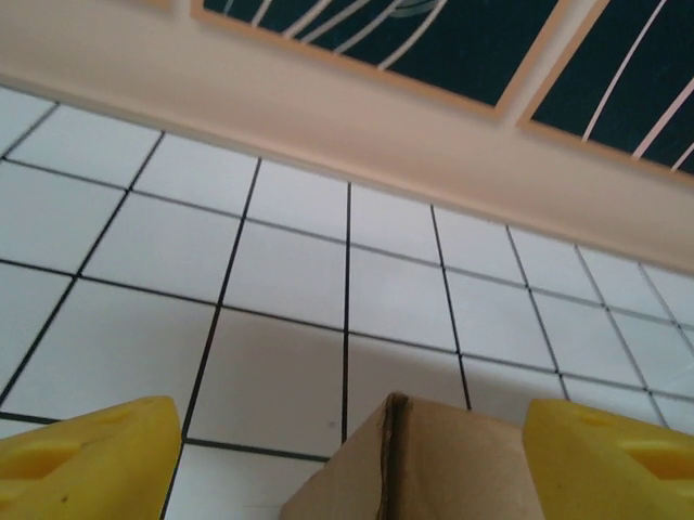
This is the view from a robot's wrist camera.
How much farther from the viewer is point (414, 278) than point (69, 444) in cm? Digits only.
33.4
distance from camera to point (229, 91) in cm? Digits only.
44.6
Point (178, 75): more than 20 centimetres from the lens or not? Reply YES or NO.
YES
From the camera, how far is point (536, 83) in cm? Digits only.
43.5
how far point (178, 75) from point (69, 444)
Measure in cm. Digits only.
44.4
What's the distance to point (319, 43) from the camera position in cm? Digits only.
41.4
